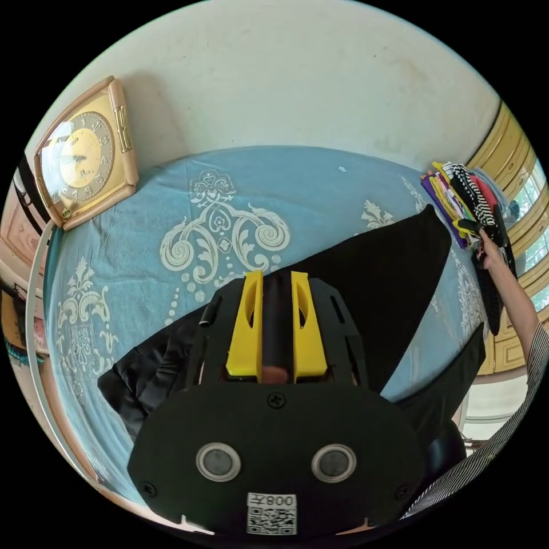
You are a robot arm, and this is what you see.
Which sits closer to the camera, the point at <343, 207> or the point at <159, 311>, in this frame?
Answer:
point at <159, 311>
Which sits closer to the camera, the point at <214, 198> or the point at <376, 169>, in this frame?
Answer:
point at <214, 198>
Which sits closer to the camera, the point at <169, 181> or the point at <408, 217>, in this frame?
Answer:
point at <169, 181>
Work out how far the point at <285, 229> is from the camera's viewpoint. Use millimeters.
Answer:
274
